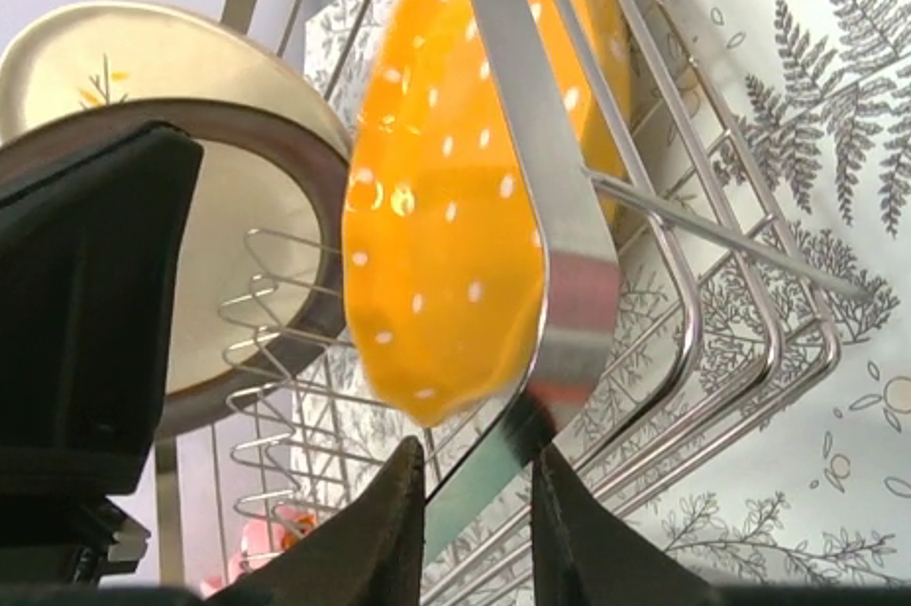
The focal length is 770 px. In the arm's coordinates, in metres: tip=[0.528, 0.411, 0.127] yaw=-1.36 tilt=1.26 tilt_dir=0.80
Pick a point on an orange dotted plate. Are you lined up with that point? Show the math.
Orange dotted plate: pixel (438, 230)
Going straight down, the gripper lands at: (488, 456)
Error right in the picture ≈ -0.160 m
Error up in the picture ≈ 0.078 m
Picture right, in the arm's axes = (cos(yaw), sin(yaw)) = (cos(-1.36), sin(-1.36)) = (0.209, -0.978)
Picture up, in the arm's axes = (-sin(yaw), cos(yaw)) = (0.978, 0.209)
Move = error right × picture right + error up × picture up = -0.160 × (0.209, -0.978) + 0.078 × (0.978, 0.209) = (0.043, 0.173) m
Target = tip + move = (0.528, 0.411) + (0.043, 0.173) = (0.571, 0.584) m
Length of the move = √(0.043² + 0.173²) = 0.178 m
Lined up (within 0.02 m)? 0.178 ≥ 0.02, so no
